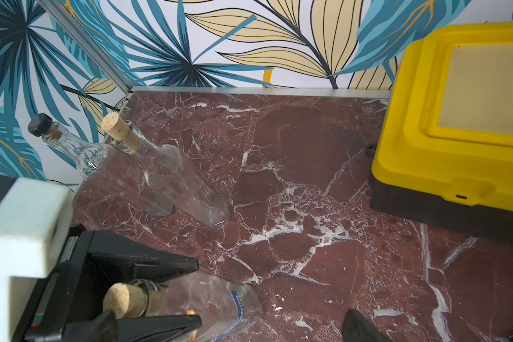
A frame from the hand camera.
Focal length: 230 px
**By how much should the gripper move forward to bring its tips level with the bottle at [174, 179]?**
20.7 cm

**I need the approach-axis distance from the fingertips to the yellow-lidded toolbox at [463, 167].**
12.6 cm

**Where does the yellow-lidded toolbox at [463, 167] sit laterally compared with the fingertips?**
20.7 cm right

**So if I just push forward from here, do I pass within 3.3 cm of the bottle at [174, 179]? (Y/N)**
N

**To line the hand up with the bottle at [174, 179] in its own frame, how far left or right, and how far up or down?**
7.2 cm left, 2.9 cm down

